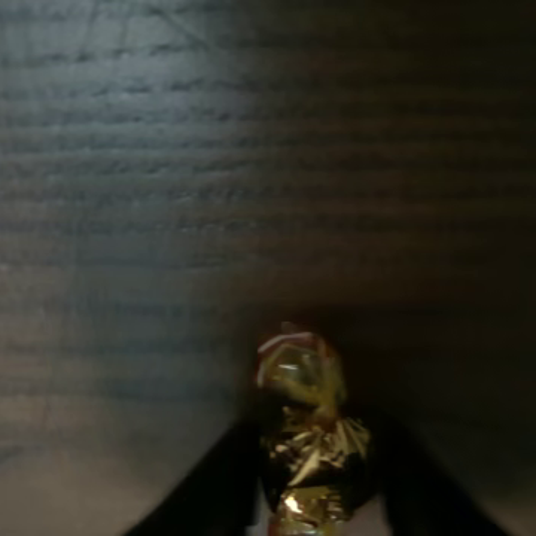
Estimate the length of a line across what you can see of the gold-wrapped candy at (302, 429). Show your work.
True span ≈ 1.7 cm
Endpoints: (264, 432), (364, 425)
Span in the image = √((364 − 264)² + (432 − 425)²) = 100 px
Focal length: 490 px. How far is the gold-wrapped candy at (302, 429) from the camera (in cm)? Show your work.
Distance from the camera = focal length × true span / span in the image = 490 × 1.7 / 100 = 8.3 cm
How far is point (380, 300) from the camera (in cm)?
8.4
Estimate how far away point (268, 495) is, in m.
0.083
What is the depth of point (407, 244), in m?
0.080
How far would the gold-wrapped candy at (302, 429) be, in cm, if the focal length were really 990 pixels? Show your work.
Distance from the camera = focal length × true span / span in the image = 990 × 1.7 / 100 = 16.8 cm
